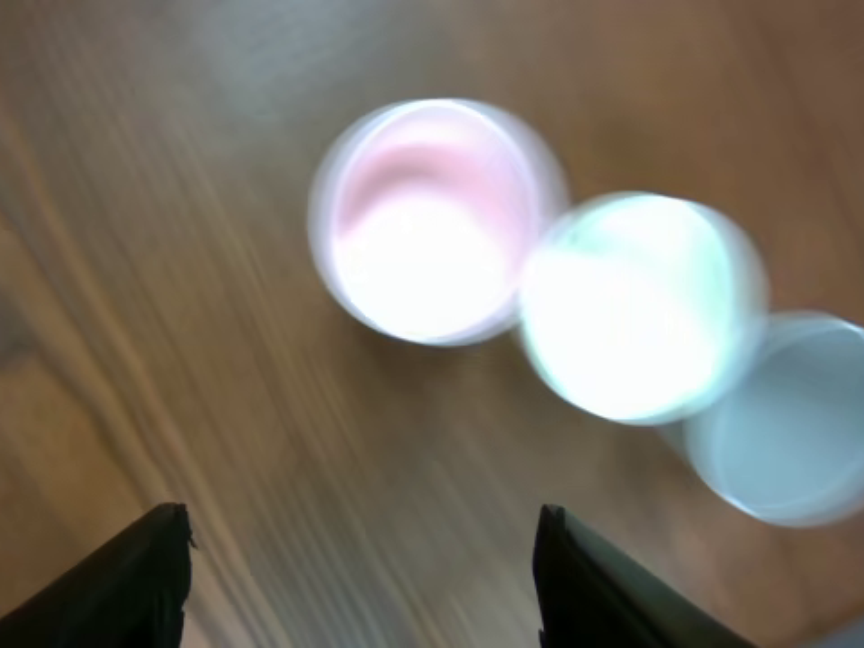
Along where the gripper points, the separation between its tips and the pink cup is 0.20 m.
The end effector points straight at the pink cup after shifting 0.03 m right and 0.01 m up.
